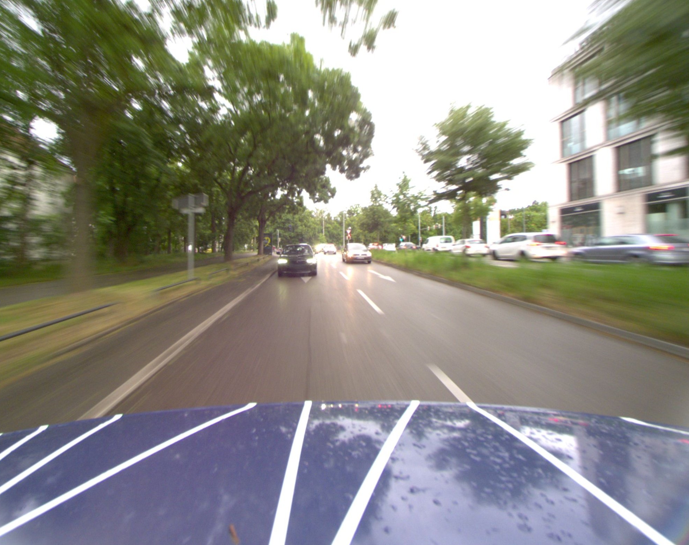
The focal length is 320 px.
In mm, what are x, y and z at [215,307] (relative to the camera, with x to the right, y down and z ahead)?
(-3216, 861, 7608)

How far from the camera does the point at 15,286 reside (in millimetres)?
8620

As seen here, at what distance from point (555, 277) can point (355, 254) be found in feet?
50.4

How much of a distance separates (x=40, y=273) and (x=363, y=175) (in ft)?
53.1

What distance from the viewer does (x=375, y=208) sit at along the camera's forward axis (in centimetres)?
2881

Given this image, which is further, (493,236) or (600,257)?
(493,236)

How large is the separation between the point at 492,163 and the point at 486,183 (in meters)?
1.37

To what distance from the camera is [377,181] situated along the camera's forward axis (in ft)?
98.3

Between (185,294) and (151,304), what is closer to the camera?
(151,304)

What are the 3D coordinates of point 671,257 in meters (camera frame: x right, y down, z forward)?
(10.89, -0.60, 12.09)

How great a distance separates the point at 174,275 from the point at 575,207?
3101cm

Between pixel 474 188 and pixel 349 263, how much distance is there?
1087 centimetres

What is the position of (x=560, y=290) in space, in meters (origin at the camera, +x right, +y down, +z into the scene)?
(4.40, 0.32, 7.20)

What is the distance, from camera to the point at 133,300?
6.97 metres

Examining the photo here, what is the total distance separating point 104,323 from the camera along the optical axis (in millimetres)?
5292

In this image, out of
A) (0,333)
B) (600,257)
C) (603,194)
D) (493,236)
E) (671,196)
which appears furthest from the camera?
(493,236)

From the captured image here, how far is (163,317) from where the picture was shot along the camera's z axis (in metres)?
6.49

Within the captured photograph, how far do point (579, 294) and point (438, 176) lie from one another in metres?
8.07

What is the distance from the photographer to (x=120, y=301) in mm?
6564

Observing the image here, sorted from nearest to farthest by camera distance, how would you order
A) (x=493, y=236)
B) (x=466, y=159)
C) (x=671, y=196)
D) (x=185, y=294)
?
(x=185, y=294)
(x=466, y=159)
(x=671, y=196)
(x=493, y=236)

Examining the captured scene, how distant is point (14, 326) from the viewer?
4.71 m

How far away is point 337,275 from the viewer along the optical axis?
15.2m
